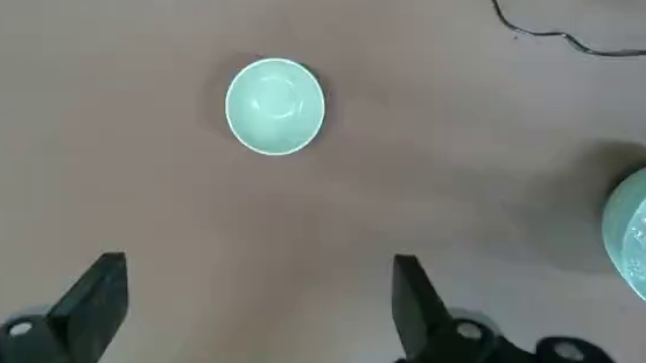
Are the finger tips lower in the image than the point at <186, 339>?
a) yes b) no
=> b)
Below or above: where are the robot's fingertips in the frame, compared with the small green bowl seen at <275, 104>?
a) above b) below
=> b)
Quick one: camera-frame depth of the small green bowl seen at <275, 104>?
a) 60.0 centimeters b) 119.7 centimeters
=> a)
